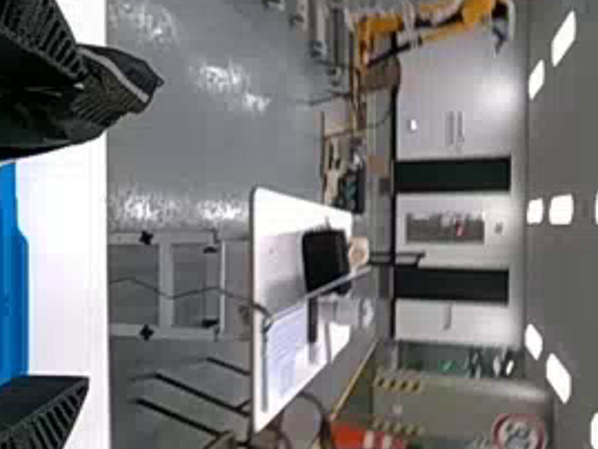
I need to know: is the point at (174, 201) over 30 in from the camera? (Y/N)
Y
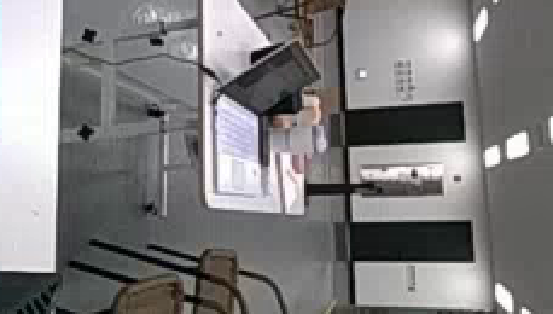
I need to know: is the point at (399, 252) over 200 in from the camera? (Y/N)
Y
